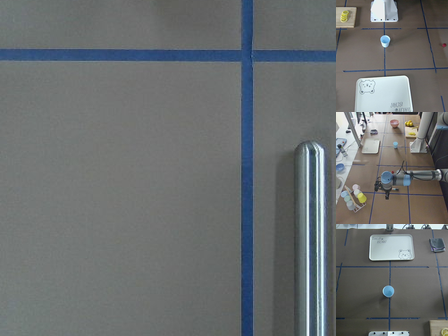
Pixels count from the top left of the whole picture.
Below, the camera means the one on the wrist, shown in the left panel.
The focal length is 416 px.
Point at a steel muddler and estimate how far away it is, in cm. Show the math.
Location: (310, 251)
Endpoints: (295, 256), (327, 256)
Size in pixels = 327 - 295 = 32 px
Actual size ≈ 2.6 cm
Depth = focal length · actual size / size in pixels = 416 · 2.6 / 32 = 33.8 cm
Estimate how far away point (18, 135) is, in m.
0.354
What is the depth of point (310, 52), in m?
0.357
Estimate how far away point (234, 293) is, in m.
0.353
